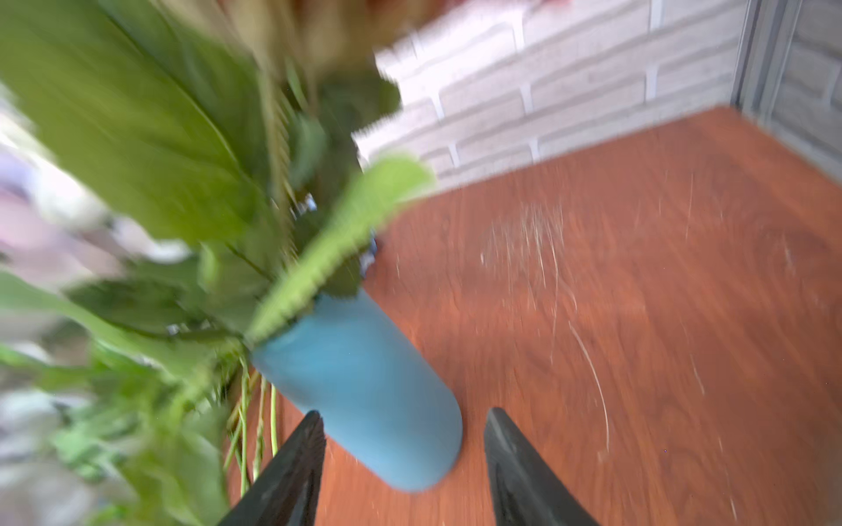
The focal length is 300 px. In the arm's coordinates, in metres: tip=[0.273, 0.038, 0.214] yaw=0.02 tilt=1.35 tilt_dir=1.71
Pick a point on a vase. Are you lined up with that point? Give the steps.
Vase: at (364, 391)
Where the gripper would land if it went straight down: below the picture
Error right in the picture ≈ -0.058 m
Error up in the picture ≈ 0.050 m
Picture right, in the arm's axes = (cos(yaw), sin(yaw)) = (cos(0.02), sin(0.02)) = (1.000, 0.020)
Picture up, in the arm's axes = (-sin(yaw), cos(yaw)) = (-0.020, 1.000)
Move = error right × picture right + error up × picture up = -0.058 × (1.000, 0.020) + 0.050 × (-0.020, 1.000) = (-0.059, 0.049) m
New position = tip + move = (0.273, 0.038) + (-0.059, 0.049) = (0.214, 0.087) m
Length of the move = √((-0.059)² + 0.049²) = 0.077 m
Lined up (within 0.02 m)? 0.077 ≥ 0.02, so no
